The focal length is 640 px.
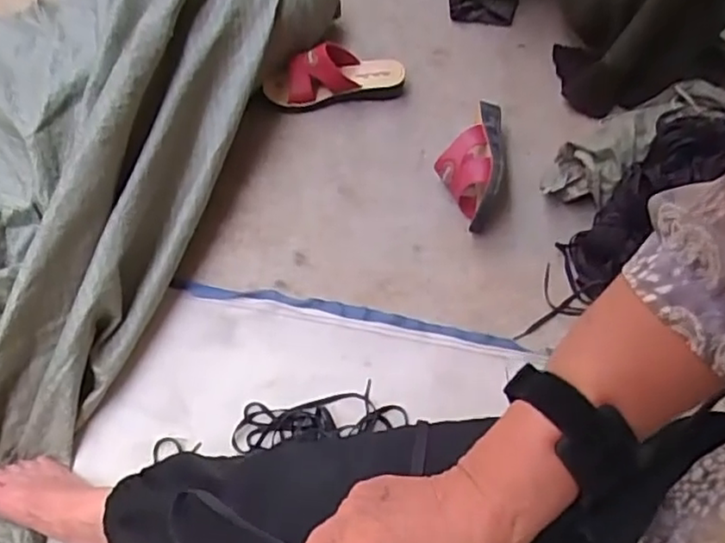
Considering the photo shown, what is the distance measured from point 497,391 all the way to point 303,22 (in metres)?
0.739

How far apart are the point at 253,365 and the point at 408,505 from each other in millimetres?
565

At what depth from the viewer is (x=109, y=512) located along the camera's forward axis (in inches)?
24.41

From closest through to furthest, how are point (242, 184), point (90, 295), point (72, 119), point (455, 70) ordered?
point (90, 295)
point (72, 119)
point (242, 184)
point (455, 70)

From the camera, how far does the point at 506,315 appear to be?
2.950ft

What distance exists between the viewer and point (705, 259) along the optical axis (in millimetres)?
298

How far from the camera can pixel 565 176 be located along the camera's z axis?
0.971 meters

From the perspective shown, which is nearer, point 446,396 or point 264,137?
point 446,396

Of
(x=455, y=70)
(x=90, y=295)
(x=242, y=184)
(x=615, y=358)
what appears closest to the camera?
(x=615, y=358)

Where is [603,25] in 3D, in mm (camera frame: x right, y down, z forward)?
(411, -422, 1134)

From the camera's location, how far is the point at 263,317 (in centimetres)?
88.3

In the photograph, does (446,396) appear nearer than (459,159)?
Yes

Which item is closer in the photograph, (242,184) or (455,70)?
(242,184)

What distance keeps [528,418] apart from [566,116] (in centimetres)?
88.7

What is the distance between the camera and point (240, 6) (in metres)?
1.004

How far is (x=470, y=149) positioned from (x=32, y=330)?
64.5 centimetres

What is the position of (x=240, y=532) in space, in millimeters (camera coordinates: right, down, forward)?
(-82, 175, 427)

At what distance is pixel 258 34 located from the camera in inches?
40.09

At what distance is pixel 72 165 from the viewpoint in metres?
0.787

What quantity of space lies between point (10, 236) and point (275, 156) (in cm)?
41.0

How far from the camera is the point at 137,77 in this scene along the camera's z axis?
33.43 inches

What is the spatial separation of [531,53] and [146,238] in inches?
30.01

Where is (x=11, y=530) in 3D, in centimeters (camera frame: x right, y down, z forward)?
(-40.2, 29.6, 71.1)
